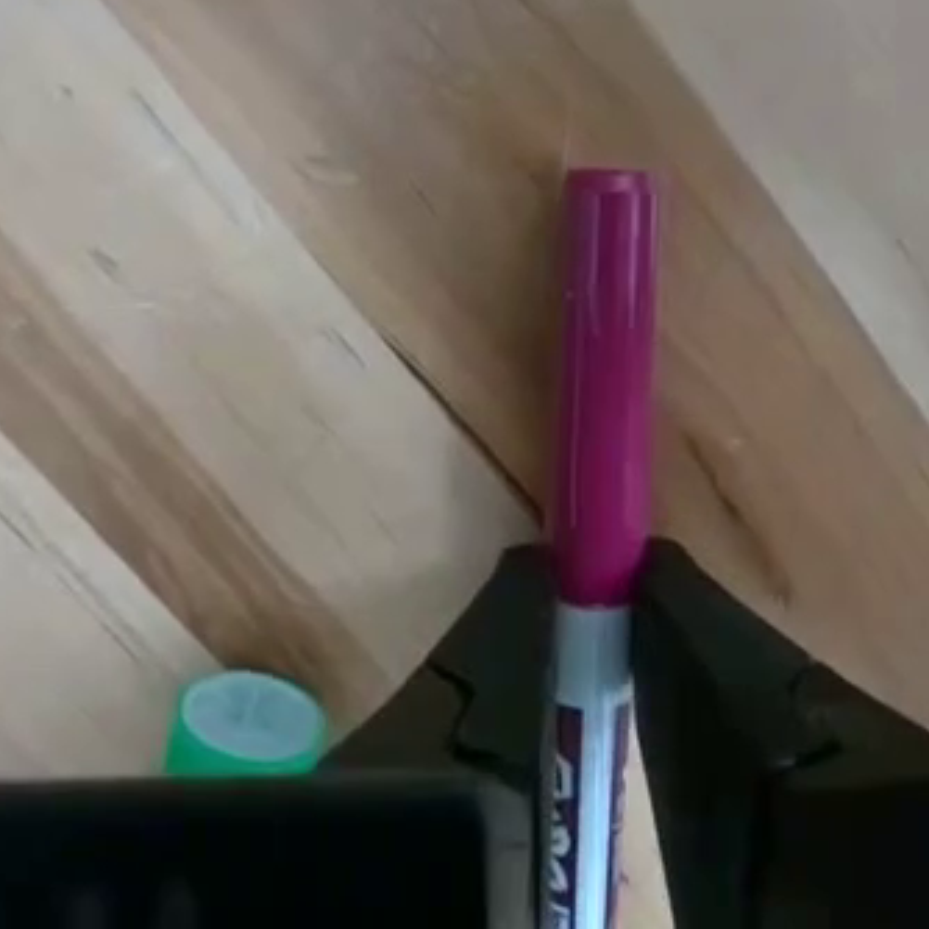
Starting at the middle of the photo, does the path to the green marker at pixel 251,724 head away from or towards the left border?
towards

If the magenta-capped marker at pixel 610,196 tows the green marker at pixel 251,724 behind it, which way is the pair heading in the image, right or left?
right

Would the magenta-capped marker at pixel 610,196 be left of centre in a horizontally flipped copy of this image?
yes

